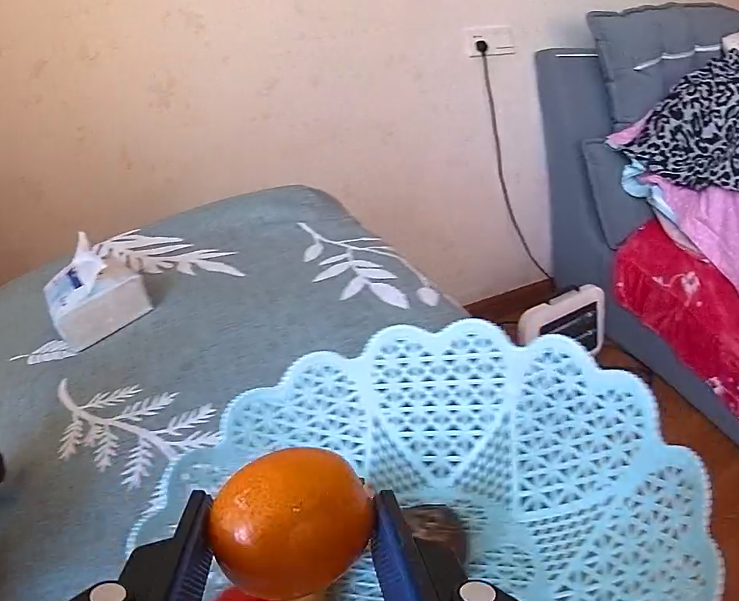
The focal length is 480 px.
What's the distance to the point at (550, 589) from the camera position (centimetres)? 16 cm
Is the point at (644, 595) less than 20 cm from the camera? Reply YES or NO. YES
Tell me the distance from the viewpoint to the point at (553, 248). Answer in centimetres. 162 cm
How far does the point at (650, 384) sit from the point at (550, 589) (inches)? 53 in
